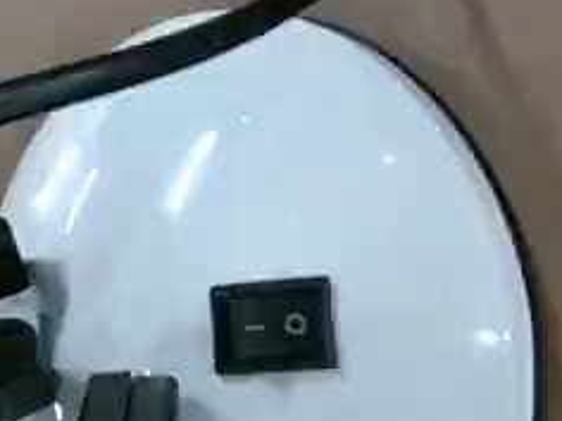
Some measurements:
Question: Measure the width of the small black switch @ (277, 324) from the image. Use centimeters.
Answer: 1.6 cm

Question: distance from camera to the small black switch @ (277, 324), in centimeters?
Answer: 17.2 cm

